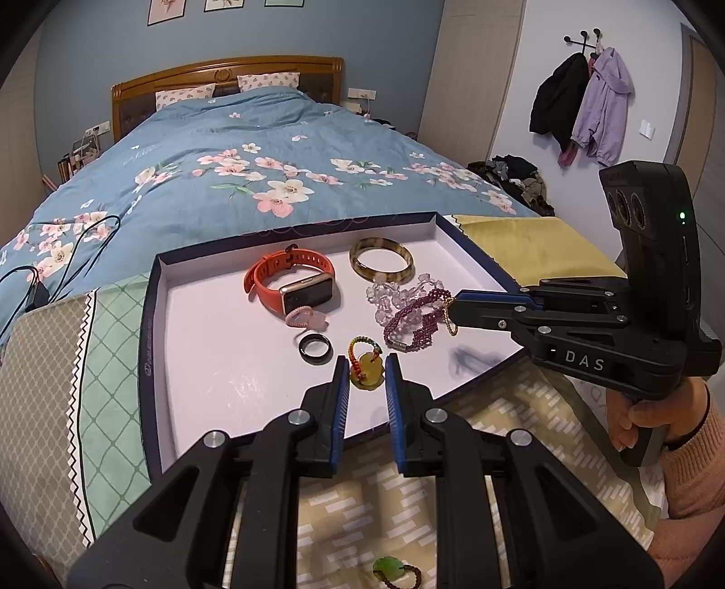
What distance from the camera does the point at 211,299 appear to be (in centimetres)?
20.4

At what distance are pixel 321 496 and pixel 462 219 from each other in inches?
13.93

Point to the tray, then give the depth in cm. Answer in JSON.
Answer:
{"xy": [150, 345], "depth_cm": 14.0}

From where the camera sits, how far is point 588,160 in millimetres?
1077

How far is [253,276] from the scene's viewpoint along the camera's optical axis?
0.673ft

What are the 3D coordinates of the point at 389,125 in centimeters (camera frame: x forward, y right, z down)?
(212.4, 20.4, -145.3)

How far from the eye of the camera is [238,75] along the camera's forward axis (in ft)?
4.45

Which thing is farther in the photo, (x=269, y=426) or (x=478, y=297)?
(x=478, y=297)

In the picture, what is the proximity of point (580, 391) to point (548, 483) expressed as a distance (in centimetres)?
20.3

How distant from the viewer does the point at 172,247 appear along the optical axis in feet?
1.11

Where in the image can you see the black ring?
[315,348]

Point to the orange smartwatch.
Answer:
[290, 283]

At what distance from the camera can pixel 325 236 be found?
26.2 centimetres

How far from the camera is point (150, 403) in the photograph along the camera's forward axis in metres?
0.11

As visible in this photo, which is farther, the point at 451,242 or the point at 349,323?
the point at 451,242

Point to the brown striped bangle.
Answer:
[382,265]

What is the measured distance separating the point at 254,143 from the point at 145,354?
80.6 centimetres

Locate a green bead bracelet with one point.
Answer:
(397, 572)

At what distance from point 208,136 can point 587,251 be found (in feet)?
3.62

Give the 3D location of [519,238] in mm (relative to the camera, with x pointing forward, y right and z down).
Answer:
(371, 232, -80)

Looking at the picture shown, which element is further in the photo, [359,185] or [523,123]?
[523,123]

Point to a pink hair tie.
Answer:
(304, 317)

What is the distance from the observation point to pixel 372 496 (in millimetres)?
122
